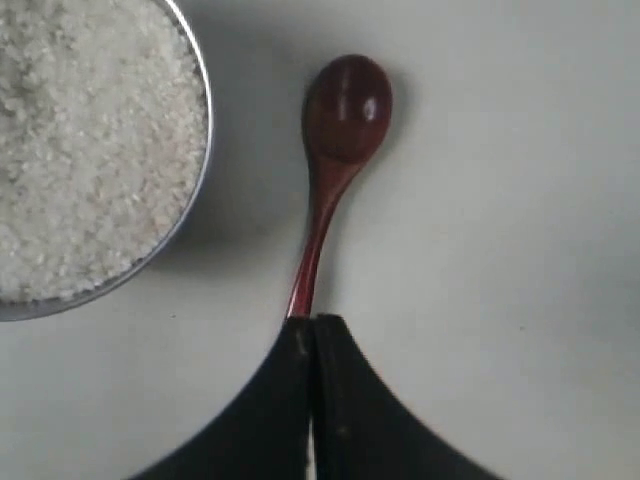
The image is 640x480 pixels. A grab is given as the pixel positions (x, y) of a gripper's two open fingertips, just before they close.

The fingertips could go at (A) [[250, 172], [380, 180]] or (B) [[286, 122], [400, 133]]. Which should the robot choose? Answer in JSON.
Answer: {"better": "B", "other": "slips"}

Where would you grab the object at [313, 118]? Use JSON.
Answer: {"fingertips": [[278, 122], [406, 139]]}

